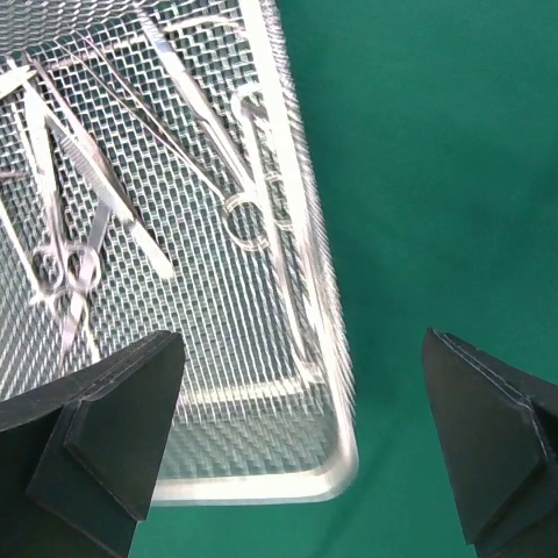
Along where the gripper points, the separation between its tips and the scissors at (0, 86) is 0.168 m.
For the fingers to line up with the scissors at (0, 86), the hand should shift 0.169 m left.
